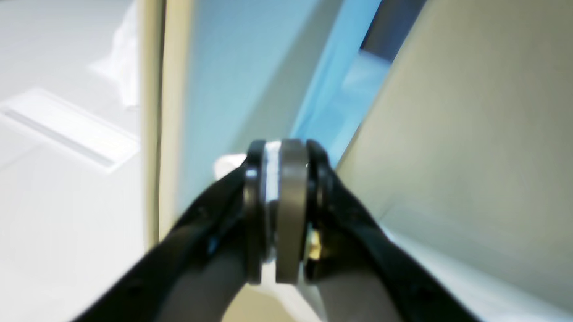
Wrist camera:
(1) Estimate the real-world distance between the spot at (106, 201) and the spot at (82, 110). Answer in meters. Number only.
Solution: 0.198
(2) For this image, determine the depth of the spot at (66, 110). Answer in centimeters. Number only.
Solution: 58.6
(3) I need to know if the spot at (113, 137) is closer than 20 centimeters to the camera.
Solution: No.
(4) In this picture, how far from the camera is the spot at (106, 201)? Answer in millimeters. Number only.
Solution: 507
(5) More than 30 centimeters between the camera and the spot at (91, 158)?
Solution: Yes.
